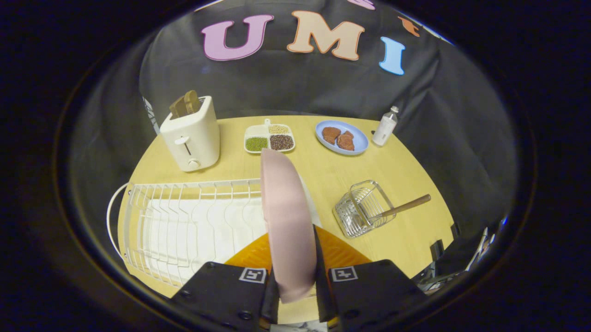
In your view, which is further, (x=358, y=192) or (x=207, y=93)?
(x=207, y=93)

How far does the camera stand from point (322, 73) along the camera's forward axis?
56.9 centimetres

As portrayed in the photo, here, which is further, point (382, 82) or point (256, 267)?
point (382, 82)

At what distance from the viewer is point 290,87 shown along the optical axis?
0.62m

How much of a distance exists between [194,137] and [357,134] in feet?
1.89

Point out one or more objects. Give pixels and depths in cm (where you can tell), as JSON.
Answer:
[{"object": "table", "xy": [406, 240], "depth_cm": 29.4}, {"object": "dish rack", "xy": [184, 222], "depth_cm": 25.3}, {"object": "wooden spoon handle", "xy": [406, 206], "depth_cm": 21.7}, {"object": "pink plate", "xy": [287, 222]}]

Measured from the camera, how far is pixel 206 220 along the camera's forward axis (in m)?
0.27

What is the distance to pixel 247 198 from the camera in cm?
32.0

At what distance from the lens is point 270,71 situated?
52.5cm

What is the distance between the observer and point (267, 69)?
0.51 m

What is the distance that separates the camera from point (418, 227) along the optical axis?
0.32 meters

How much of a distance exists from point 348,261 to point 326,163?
1.297 feet

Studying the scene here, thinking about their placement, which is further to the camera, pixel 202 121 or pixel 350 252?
pixel 202 121

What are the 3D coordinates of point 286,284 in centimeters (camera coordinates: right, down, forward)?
(-0.7, 7.2, 6.1)

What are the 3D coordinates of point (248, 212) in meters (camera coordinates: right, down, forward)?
(-0.106, 0.097, 0.297)

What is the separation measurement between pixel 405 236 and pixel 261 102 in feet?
2.79

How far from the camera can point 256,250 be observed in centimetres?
9.2

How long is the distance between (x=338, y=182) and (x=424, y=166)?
94.1 centimetres
